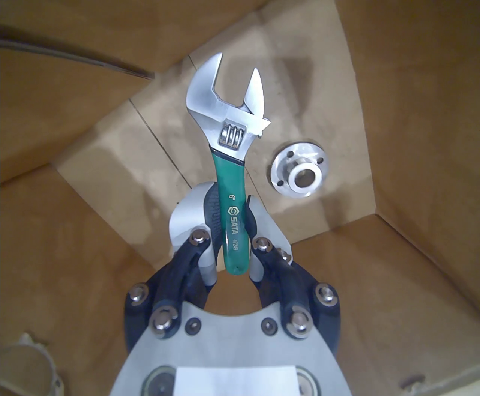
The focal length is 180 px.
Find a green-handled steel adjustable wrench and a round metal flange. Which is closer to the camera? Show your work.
Green-handled steel adjustable wrench: at (230, 128), depth ≈ 10.2 cm
Round metal flange: at (299, 171), depth ≈ 15.9 cm
Comparison: 10.2 < 15.9
Closer to the camera: green-handled steel adjustable wrench
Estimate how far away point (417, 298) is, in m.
0.127
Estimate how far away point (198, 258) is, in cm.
8.5
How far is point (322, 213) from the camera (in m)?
0.208
